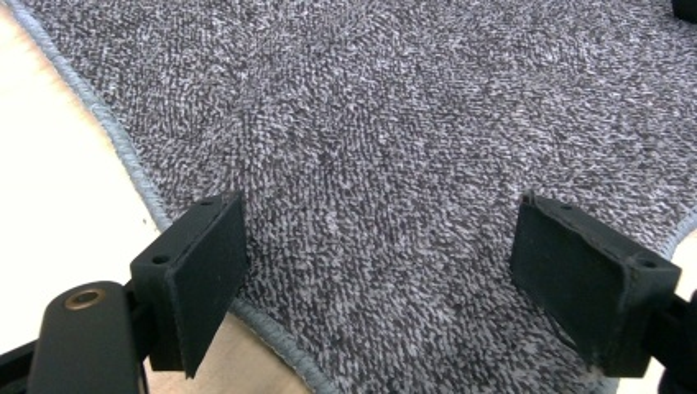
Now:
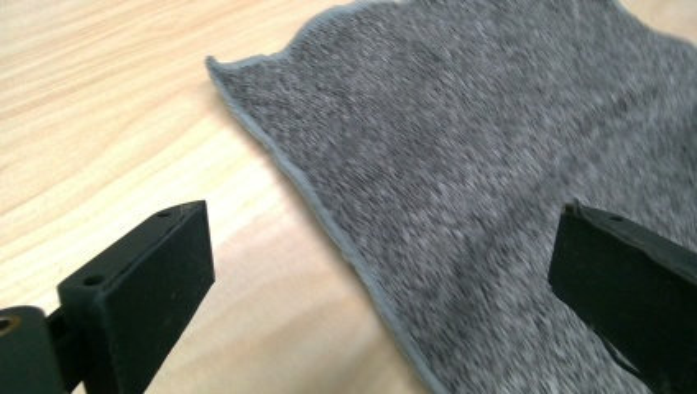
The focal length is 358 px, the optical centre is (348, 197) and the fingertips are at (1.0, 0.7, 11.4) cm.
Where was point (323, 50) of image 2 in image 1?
out of view
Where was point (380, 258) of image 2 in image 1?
[133, 107]
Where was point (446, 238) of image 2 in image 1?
[219, 78]
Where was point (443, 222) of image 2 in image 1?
[216, 61]
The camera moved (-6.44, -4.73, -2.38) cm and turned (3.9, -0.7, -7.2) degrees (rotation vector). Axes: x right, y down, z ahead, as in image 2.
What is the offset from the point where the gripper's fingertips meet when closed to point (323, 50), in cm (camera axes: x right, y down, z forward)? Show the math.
In image 1: out of view, so can't triangulate
Estimated depth ~ 20.3 cm
Right of the camera = (x - centre x) * depth / focal length = (323 - 348) * 20.3 / 358 = -1.4 cm
Down from the camera = (y - centre y) * depth / focal length = (50 - 197) * 20.3 / 358 = -8.3 cm
From the fingertips = (right, down, depth) - fingertips = (-1.4, -8.3, 20.3) - (1.0, 0.7, 11.4) = (-2.4, -9.0, 8.9) cm
Would closing now pinch that exact spot? no
